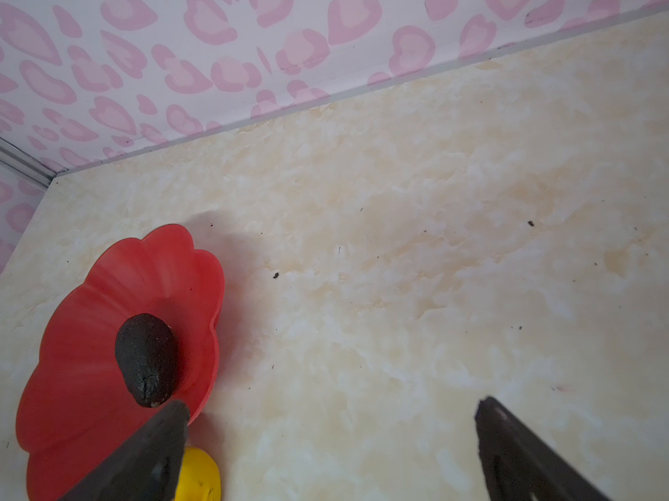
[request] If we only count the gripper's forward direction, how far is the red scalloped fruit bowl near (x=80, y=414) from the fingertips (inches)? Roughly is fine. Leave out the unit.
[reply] 6
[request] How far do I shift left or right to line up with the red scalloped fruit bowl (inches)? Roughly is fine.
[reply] left 10
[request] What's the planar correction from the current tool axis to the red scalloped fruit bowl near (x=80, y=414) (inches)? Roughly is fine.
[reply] left 10; down 8
